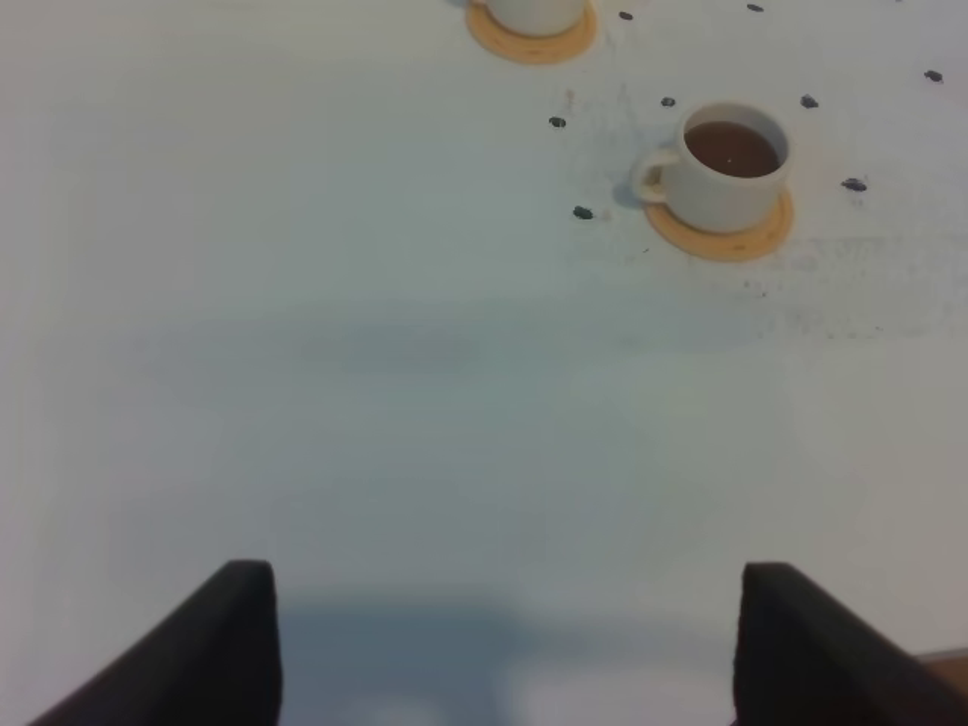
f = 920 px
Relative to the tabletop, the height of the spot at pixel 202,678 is 22.6 centimeters.
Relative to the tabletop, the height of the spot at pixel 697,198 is 2.5 centimeters.
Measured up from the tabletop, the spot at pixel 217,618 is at 22.2 centimeters.
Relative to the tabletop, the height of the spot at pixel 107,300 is 0.0 centimeters.
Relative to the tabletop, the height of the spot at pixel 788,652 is 22.1 centimeters.
